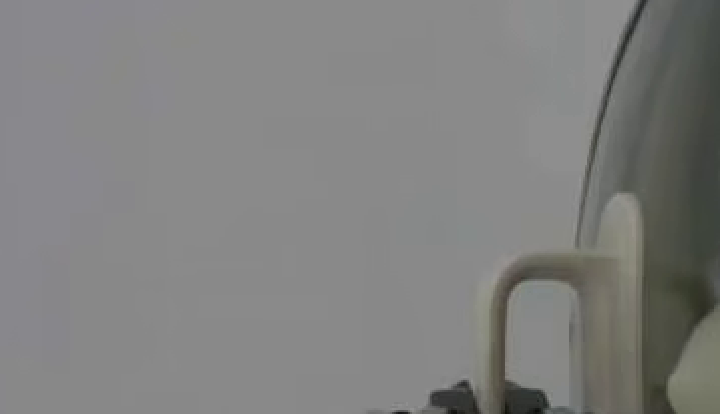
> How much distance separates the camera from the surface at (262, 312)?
0.484 m
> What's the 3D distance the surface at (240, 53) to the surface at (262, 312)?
0.183 m
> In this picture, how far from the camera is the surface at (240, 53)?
0.484 m
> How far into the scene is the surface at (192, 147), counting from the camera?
0.489 m
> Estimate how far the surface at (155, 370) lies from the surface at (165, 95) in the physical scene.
0.193 m
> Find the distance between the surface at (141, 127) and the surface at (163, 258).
0.093 m
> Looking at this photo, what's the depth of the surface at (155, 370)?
0.486 m
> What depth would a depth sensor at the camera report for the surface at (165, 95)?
0.490 m
